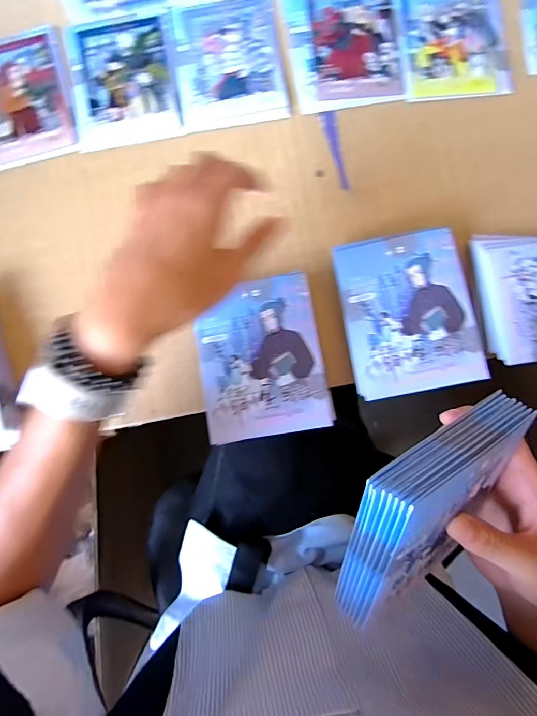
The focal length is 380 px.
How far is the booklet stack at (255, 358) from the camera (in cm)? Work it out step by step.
Edge pixels: (250, 281), (275, 435)
Actual size ≈ 14.8 cm
Size in the image = √((275 - 250)² + (435 - 281)²) = 156 px
Depth = focal length · actual size / size in the image = 380 · 14.8 / 156 = 36.1 cm
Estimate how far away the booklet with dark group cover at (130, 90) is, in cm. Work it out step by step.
Edge pixels: (112, 18), (132, 145)
Actual size ≈ 13.4 cm
Size in the image = √((132 - 112)² + (145 - 18)²) = 129 px
Depth = focal length · actual size / size in the image = 380 · 13.4 / 129 = 39.5 cm
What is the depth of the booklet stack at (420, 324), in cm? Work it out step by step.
Edge pixels: (397, 235), (426, 391)
Actual size ≈ 15.1 cm
Size in the image = √((426 - 397)² + (391 - 235)²) = 159 px
Depth = focal length · actual size / size in the image = 380 · 15.1 / 159 = 36.1 cm
